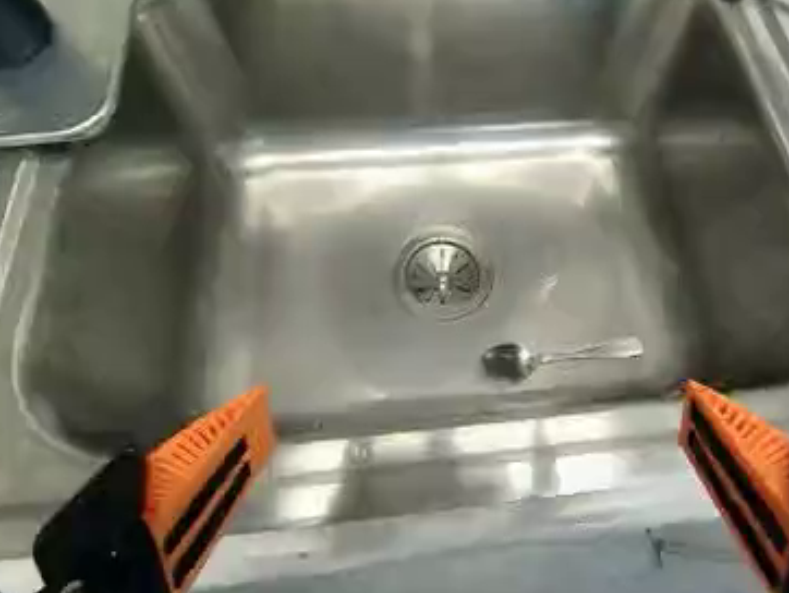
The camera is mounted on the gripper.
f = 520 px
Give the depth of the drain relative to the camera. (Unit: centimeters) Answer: About 58.0 cm
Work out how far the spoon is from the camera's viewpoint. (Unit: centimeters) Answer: About 53.4 cm
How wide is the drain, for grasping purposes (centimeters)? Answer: About 9.4 cm
